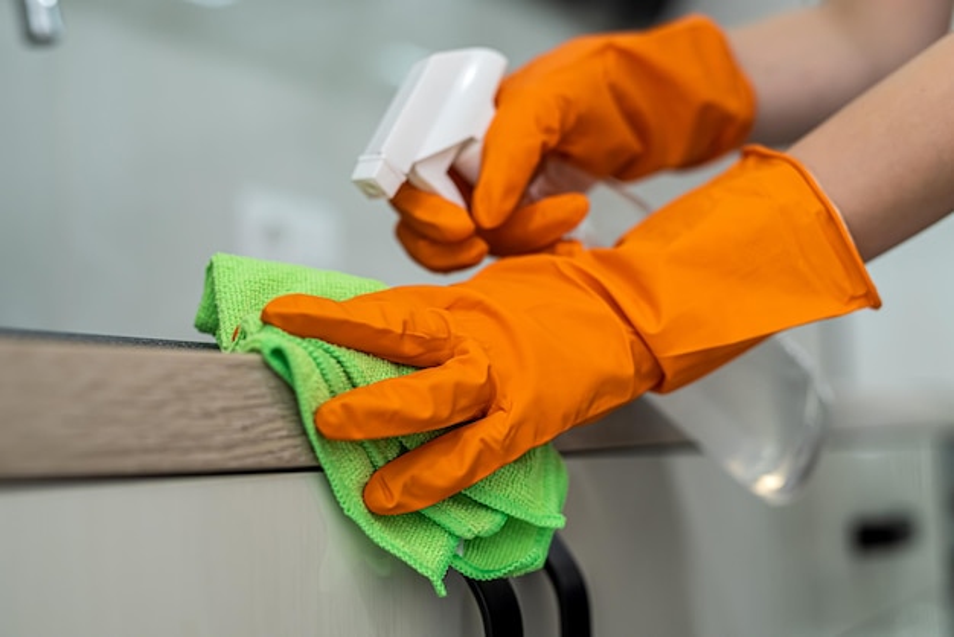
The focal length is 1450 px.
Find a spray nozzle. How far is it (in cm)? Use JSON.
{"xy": [433, 125], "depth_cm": 73.1}
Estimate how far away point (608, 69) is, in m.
0.83
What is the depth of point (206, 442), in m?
0.53
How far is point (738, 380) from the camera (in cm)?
88.4
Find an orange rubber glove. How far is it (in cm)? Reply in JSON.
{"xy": [582, 326], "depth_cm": 62.9}
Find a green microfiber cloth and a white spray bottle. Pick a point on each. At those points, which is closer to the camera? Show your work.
Green microfiber cloth: pixel (326, 372), depth ≈ 55.4 cm
White spray bottle: pixel (713, 406), depth ≈ 88.3 cm
Depths: 55.4 < 88.3
Closer to the camera: green microfiber cloth
